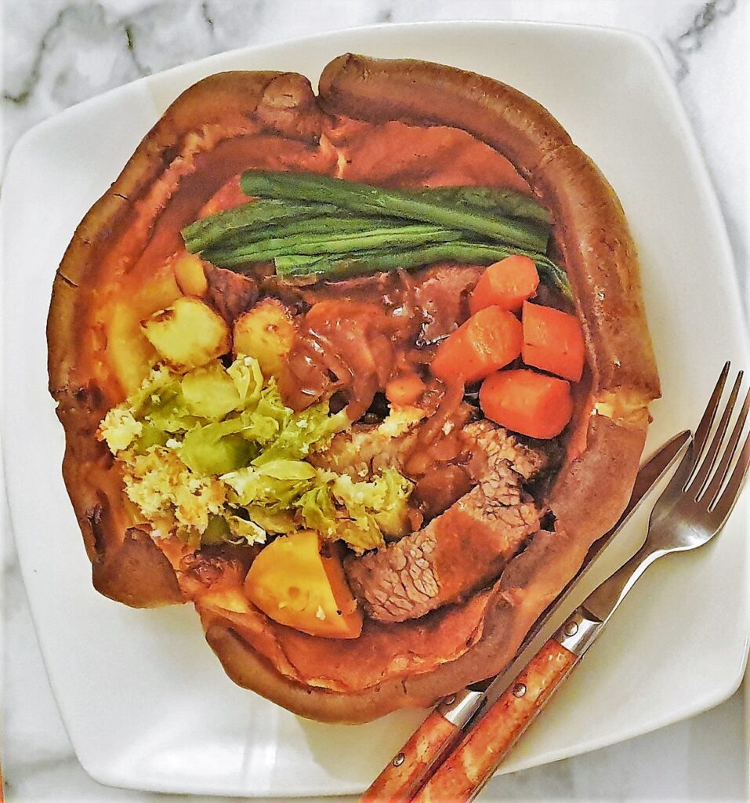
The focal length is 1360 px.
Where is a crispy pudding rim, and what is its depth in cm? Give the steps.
Pixel: (596, 309)
Endpoints: (293, 709), (451, 68)
Size in pixels = √((451 - 293)² + (709 - 68)²) = 660 px
Real size ≈ 21.5 cm
Depth = focal length × real size / size in pixels = 1360 × 21.5 / 660 = 44.3 cm
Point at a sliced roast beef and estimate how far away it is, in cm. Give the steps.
Pixel: (451, 543)
Endpoints: (367, 614), (531, 468)
Size in pixels = √((531 - 367)² + (614 - 468)²) = 220 px
Real size ≈ 7.0 cm
Depth = focal length × real size / size in pixels = 1360 × 7.0 / 220 = 43.3 cm
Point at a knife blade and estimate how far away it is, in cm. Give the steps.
Pixel: (588, 562)
Endpoints: (483, 706), (685, 430)
Size in pixels = √((685 - 483)² + (706 - 430)²) = 342 px
Real size ≈ 11.3 cm
Depth = focal length × real size / size in pixels = 1360 × 11.3 / 342 = 44.9 cm
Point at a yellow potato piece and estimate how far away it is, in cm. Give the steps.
Pixel: (303, 588)
Endpoints: (261, 553), (359, 634)
Size in pixels = √((359 - 261)² + (634 - 553)²) = 127 px
Real size ≈ 4.2 cm
Depth = focal length × real size / size in pixels = 1360 × 4.2 / 127 = 45.0 cm
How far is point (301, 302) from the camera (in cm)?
45.0
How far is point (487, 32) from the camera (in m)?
0.463
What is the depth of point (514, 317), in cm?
43.0
